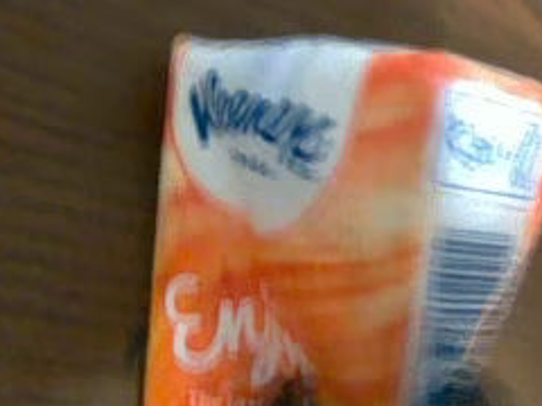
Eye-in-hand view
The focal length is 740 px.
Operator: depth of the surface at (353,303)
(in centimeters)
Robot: About 8.1 centimeters.
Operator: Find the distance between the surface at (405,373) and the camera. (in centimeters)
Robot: It's 7.9 centimeters away.
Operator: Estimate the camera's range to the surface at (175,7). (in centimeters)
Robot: I'd estimate 11.8 centimeters.
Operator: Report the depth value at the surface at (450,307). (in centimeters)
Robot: It's roughly 7.8 centimeters from the lens.
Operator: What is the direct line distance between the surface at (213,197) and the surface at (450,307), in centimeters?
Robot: 3.5 centimeters or so.
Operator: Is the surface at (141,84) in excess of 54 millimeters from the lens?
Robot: Yes
